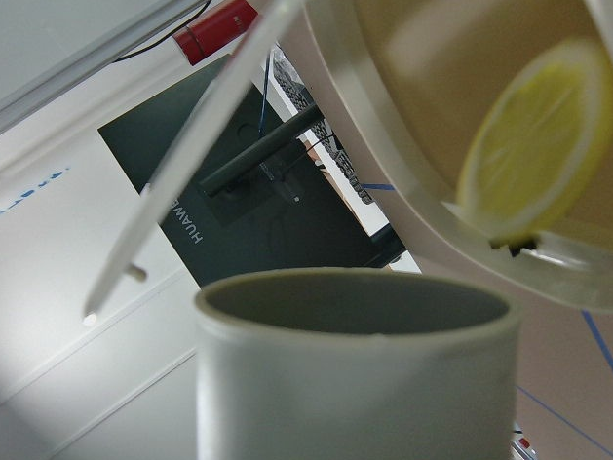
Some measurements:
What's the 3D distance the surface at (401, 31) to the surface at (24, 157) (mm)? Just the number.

2379

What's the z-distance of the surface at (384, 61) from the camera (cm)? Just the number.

18.6

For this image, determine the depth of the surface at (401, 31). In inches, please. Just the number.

7.2

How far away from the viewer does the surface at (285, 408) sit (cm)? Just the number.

8.7

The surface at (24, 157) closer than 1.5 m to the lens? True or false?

false

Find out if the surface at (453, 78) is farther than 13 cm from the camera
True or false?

true

